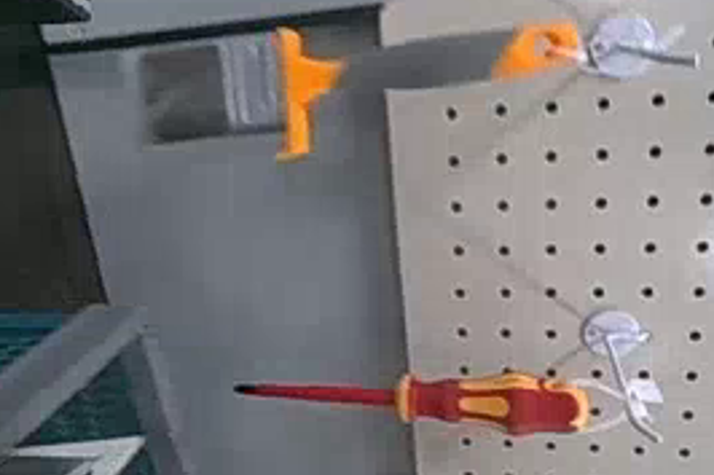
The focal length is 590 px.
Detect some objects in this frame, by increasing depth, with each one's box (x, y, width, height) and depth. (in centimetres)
- red yellow screwdriver: [236, 373, 355, 62]; 30.4 cm
- white hook: [585, 16, 116, 65]; 31.5 cm
- white hook: [582, 311, 81, 132]; 37.1 cm

